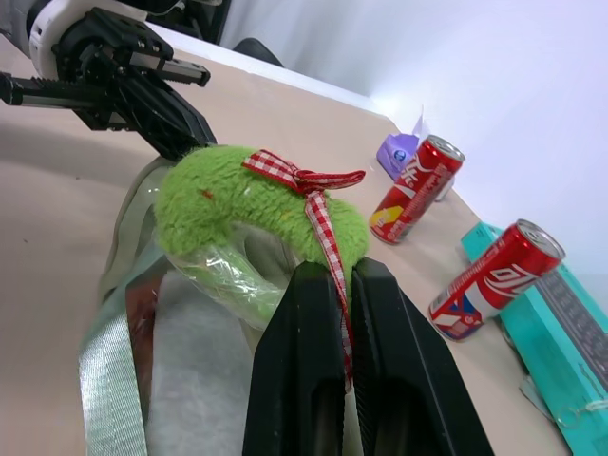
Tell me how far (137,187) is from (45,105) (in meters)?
0.056

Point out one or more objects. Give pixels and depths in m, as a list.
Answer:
- keychain (249, 202): 0.098 m

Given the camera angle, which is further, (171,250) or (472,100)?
(472,100)

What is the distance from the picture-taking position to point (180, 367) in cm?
20.8

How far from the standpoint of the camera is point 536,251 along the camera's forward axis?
1.126 feet

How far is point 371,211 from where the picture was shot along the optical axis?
0.553 metres

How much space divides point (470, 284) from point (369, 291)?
353mm

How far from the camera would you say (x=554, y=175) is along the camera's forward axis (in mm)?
615

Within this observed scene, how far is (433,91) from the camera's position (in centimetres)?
83.4

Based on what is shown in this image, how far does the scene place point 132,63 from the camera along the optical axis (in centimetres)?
19.7

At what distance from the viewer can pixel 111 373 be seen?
0.187 metres

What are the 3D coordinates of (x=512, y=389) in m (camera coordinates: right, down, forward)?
(0.223, 0.170, 0.393)

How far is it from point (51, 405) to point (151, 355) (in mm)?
71

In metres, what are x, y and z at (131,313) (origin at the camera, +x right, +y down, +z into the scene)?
(-0.091, 0.047, 0.204)

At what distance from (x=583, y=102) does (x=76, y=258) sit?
72.0cm

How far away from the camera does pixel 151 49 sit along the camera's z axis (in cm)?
20.0

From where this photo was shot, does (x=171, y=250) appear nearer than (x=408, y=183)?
Yes

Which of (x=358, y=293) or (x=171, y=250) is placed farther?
(x=171, y=250)
